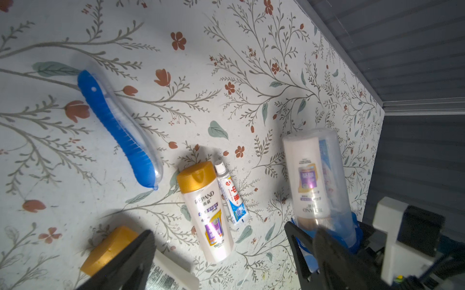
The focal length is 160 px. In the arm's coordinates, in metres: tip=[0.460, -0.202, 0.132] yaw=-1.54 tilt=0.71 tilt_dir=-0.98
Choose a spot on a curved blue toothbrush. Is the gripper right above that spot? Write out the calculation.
Curved blue toothbrush: at (118, 127)
Going straight down, the gripper lands at: (178, 187)
Offset right in the image ≈ -0.048 m
Offset up in the image ≈ 0.060 m
Image right, in the arm's axes = (cos(yaw), sin(yaw)) = (cos(-1.54), sin(-1.54)) = (0.031, -1.000)
Image up, in the arm's axes = (-sin(yaw), cos(yaw)) = (1.000, 0.031)
Move = offset right × image right + offset up × image up = -0.048 × (0.031, -1.000) + 0.060 × (1.000, 0.031) = (0.059, 0.050) m
New position = tip + move = (0.460, -0.202) + (0.059, 0.050) = (0.519, -0.152) m
Distance to move = √(0.059² + 0.050²) = 0.077 m
Lined up (within 0.02 m)? 0.077 ≥ 0.02, so no
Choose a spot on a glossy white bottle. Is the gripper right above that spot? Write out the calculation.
Glossy white bottle: at (206, 210)
Going straight down, the gripper lands at: (178, 187)
Offset right in the image ≈ 0.026 m
Offset up in the image ≈ -0.028 m
Image right, in the arm's axes = (cos(yaw), sin(yaw)) = (cos(-1.54), sin(-1.54)) = (0.031, -1.000)
Image up, in the arm's axes = (-sin(yaw), cos(yaw)) = (1.000, 0.031)
Move = offset right × image right + offset up × image up = 0.026 × (0.031, -1.000) + (-0.028) × (1.000, 0.031) = (-0.027, -0.027) m
New position = tip + move = (0.460, -0.202) + (-0.027, -0.027) = (0.433, -0.229) m
Distance to move = √((-0.027)² + (-0.027)²) = 0.038 m
Lined up (within 0.02 m)? 0.038 ≥ 0.02, so no
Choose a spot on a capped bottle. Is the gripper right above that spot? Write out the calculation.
Capped bottle: at (306, 176)
Going straight down, the gripper lands at: (178, 187)
Offset right in the image ≈ 0.132 m
Offset up in the image ≈ 0.004 m
Image right, in the arm's axes = (cos(yaw), sin(yaw)) = (cos(-1.54), sin(-1.54)) = (0.031, -1.000)
Image up, in the arm's axes = (-sin(yaw), cos(yaw)) = (1.000, 0.031)
Move = offset right × image right + offset up × image up = 0.132 × (0.031, -1.000) + 0.004 × (1.000, 0.031) = (0.008, -0.132) m
New position = tip + move = (0.460, -0.202) + (0.008, -0.132) = (0.468, -0.334) m
Distance to move = √(0.008² + (-0.132)²) = 0.132 m
Lined up (within 0.02 m)? 0.132 ≥ 0.02, so no
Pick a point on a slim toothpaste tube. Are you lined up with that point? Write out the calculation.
Slim toothpaste tube: at (232, 198)
Going straight down, the gripper lands at: (178, 187)
Offset right in the image ≈ 0.069 m
Offset up in the image ≈ -0.028 m
Image right, in the arm's axes = (cos(yaw), sin(yaw)) = (cos(-1.54), sin(-1.54)) = (0.031, -1.000)
Image up, in the arm's axes = (-sin(yaw), cos(yaw)) = (1.000, 0.031)
Move = offset right × image right + offset up × image up = 0.069 × (0.031, -1.000) + (-0.028) × (1.000, 0.031) = (-0.026, -0.070) m
New position = tip + move = (0.460, -0.202) + (-0.026, -0.070) = (0.434, -0.272) m
Distance to move = √((-0.026)² + (-0.070)²) = 0.075 m
Lined up (within 0.02 m)? 0.075 ≥ 0.02, so no
